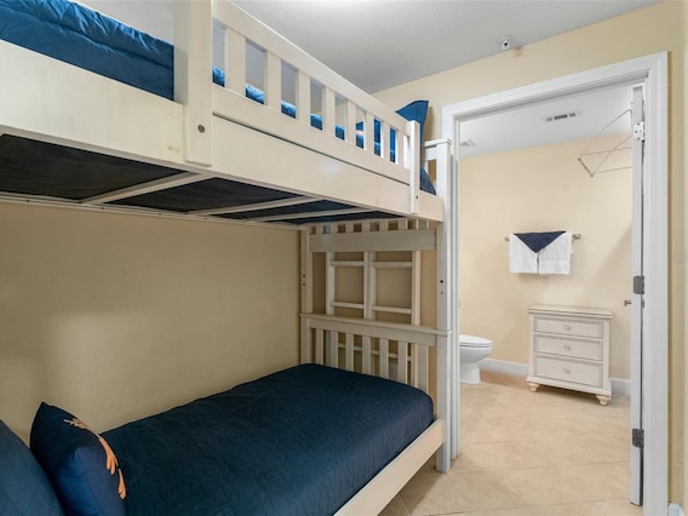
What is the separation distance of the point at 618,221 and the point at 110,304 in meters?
3.94

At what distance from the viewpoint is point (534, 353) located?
3.31m

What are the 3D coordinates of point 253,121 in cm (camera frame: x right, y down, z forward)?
(-24, -36, 94)

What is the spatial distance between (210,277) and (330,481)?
1.28 metres

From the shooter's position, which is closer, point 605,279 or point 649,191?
point 649,191

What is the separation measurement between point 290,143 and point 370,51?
133cm

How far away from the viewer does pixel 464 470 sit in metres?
2.08

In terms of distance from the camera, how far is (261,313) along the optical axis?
2.37 meters

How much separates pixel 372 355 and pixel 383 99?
70.4 inches

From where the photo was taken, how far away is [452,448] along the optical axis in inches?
86.2

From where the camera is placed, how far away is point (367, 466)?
142 centimetres

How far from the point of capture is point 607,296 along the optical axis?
337cm

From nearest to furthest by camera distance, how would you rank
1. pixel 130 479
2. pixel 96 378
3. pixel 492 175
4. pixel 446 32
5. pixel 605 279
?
1. pixel 130 479
2. pixel 96 378
3. pixel 446 32
4. pixel 605 279
5. pixel 492 175

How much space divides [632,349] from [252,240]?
84.9 inches

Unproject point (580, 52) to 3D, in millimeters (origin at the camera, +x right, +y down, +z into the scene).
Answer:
(1210, -1053, 1905)

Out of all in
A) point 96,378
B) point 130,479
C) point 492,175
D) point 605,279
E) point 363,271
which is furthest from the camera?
point 492,175

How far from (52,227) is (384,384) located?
1.77 metres

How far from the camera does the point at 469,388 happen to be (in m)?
3.40

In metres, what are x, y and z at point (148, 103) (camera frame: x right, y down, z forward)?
(-0.42, -0.33, 0.74)

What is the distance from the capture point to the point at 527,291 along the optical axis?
3.76 metres

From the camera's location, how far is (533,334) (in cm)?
335

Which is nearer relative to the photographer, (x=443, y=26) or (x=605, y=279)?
(x=443, y=26)
